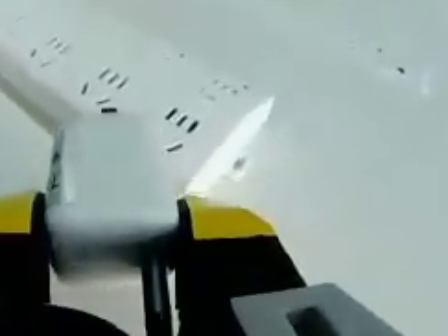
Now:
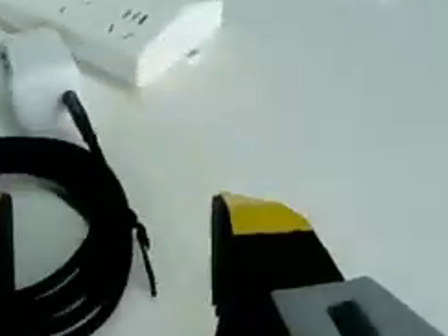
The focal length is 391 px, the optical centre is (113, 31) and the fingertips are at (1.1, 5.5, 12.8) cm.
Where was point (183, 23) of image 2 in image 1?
[238, 133]
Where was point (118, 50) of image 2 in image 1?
[165, 169]
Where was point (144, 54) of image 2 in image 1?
[196, 177]
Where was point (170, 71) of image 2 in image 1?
[215, 187]
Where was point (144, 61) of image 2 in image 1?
[193, 184]
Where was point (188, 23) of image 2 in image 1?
[242, 131]
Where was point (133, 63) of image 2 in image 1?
[182, 187]
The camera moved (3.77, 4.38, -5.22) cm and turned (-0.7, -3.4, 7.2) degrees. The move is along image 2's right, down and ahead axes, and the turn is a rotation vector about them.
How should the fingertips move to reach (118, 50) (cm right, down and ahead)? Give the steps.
Match in image 1: (165, 169)
Lens distortion: small
Without the rotation = (165, 169) rotated by (0.7, 3.4, -7.2) degrees = (205, 156)
Shift in y = 156 - 50 = 106 px
Pixels from centre = 156 - 31 = 125 px
Depth = (focal length * move down - pixels from centre * move ahead) / shift = (391 * 4.38 - 125 * (-5.22)) / 106 = (1712.58 - (-652.5)) / 106 = 2365.08 / 106 = 22.3 cm
Right of the camera = (x - centre x) * depth / focal length = (118 - 113) * 22.3 / 391 = 0.3 cm
Down from the camera = (y - centre y) * depth / focal length = (50 - 31) * 22.3 / 391 = 1.1 cm
Offset = (right, down, depth) - fingertips = (0.3, 1.1, 22.3) - (1.1, 5.5, 12.8) = (-0.8, -4.4, 9.5) cm
Between the fingers? no
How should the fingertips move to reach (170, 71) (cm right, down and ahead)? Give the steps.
Match in image 1: (215, 187)
Lens distortion: too large to triangulate
Depth ≈ 23.6 cm
Right of the camera = (x - centre x) * depth / focal length = (170 - 113) * 23.6 / 391 = 3.4 cm
Down from the camera = (y - centre y) * depth / focal length = (71 - 31) * 23.6 / 391 = 2.4 cm
Offset = (right, down, depth) - fingertips = (3.4, 2.4, 23.6) - (1.1, 5.5, 12.8) = (2.3, -3.1, 10.8) cm
Between the fingers? no
